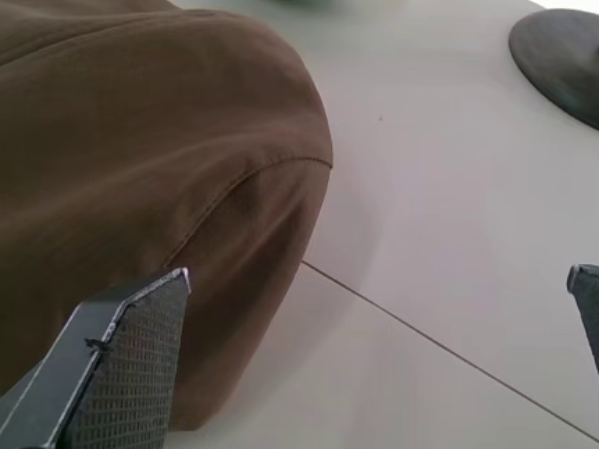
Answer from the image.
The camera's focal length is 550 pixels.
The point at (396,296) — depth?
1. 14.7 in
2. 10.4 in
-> 2.
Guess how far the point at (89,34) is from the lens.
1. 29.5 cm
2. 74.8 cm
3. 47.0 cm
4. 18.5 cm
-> 4.
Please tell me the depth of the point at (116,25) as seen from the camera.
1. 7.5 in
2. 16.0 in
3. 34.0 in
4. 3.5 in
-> 1.
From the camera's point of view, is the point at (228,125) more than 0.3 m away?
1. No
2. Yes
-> 1.
